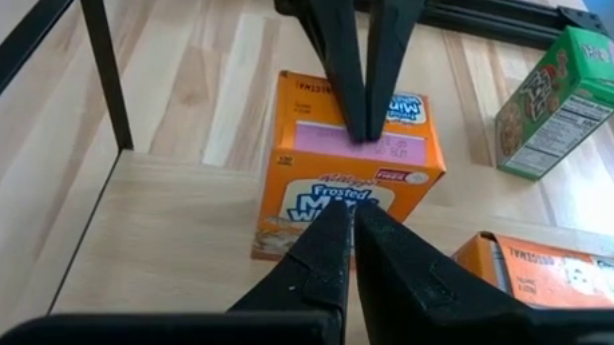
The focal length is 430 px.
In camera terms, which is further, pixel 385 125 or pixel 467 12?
pixel 467 12

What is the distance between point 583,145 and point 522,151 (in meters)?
0.124

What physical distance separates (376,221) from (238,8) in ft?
1.414

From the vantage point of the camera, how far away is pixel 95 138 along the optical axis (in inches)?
13.60

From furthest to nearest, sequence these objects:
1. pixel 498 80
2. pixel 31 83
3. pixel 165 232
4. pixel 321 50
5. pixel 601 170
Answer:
pixel 498 80 > pixel 601 170 > pixel 31 83 > pixel 165 232 > pixel 321 50

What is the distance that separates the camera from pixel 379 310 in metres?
0.082

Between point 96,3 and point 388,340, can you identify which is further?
point 96,3

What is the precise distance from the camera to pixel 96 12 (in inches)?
7.95

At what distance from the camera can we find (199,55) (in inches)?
16.47

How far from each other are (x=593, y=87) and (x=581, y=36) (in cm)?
5.4

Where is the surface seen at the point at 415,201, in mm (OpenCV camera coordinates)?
(48, 13, 194)

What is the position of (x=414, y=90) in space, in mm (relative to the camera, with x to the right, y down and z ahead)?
(112, -86, 448)

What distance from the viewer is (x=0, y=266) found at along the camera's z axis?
28.1 centimetres

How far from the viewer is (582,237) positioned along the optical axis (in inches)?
12.78

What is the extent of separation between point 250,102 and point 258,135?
1.52 inches

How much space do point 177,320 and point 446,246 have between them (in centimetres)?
28.4

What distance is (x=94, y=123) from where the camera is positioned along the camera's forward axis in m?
0.353

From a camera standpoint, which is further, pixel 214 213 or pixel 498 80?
pixel 498 80

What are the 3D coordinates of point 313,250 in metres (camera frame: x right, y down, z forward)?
(0.001, 0.014, 0.078)

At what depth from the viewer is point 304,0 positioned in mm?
170

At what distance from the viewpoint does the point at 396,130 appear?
181 millimetres

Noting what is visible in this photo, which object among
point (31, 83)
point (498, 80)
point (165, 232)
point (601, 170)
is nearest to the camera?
point (165, 232)

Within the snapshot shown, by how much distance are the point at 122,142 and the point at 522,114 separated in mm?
334
